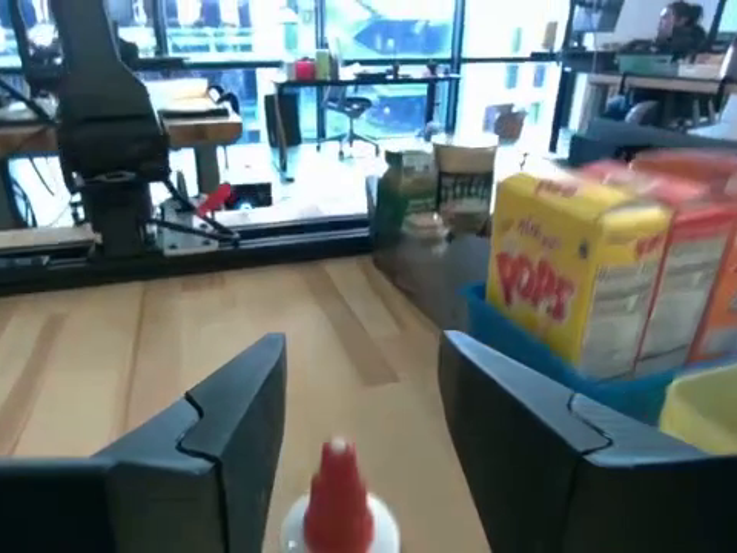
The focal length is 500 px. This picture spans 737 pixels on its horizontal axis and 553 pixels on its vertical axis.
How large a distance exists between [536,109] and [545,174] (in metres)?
3.918

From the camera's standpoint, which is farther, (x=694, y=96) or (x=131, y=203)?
(x=694, y=96)

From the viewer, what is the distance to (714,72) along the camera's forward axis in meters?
2.343

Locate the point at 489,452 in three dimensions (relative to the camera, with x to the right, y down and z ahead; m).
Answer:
(0.020, 0.030, 0.086)

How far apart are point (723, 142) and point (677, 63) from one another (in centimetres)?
45.3

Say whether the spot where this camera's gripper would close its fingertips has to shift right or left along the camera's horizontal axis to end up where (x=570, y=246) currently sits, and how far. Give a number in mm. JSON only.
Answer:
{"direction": "right", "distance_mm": 89}

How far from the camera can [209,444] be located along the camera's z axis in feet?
0.194

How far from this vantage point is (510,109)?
3.907 m

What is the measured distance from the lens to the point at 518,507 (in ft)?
0.255

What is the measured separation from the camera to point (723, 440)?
0.187 m

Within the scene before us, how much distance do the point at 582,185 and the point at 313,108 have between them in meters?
3.429

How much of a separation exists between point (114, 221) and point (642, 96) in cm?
303.0

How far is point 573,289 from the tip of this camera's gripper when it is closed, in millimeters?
156

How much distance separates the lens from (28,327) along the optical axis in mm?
361

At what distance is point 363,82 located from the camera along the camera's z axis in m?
3.418

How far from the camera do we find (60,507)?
0.106 feet

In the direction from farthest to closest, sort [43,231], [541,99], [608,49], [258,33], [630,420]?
[541,99] > [258,33] > [608,49] > [43,231] > [630,420]

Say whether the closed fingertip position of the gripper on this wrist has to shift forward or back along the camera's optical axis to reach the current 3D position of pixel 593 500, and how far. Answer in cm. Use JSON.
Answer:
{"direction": "back", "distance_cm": 4.9}

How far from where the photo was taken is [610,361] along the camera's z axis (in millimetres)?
249

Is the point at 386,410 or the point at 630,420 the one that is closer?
the point at 630,420

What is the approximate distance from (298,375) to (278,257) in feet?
0.616

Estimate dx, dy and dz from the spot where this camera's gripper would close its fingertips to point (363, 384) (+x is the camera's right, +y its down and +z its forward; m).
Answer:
(-0.005, 0.049, 0.203)

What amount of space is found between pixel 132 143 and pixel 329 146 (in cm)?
329.3

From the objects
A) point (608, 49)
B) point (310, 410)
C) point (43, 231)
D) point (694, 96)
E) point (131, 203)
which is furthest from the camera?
point (608, 49)

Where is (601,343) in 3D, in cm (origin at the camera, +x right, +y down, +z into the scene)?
(10.8, 3.1, 24.1)

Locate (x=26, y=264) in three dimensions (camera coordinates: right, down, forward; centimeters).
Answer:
(-29.6, -1.0, 40.6)

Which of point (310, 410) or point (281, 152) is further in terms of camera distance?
point (281, 152)
